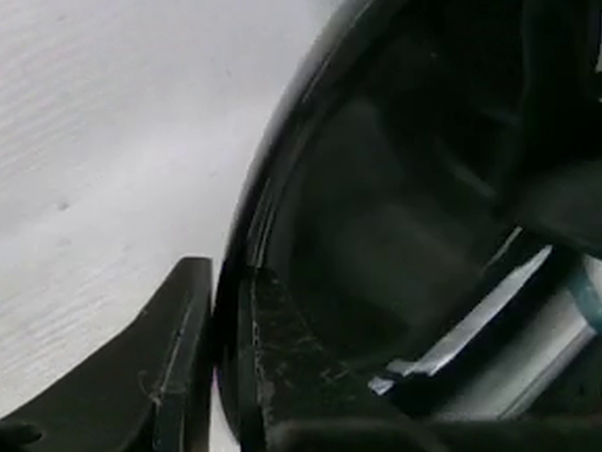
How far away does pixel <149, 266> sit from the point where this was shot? It's 339 millimeters away.
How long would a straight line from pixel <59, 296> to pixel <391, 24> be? approx 203 millimeters
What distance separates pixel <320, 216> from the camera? 162 millimeters.
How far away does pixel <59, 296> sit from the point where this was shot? That's 313 millimeters.
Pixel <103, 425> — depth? Roughly 76 millimeters from the viewpoint.
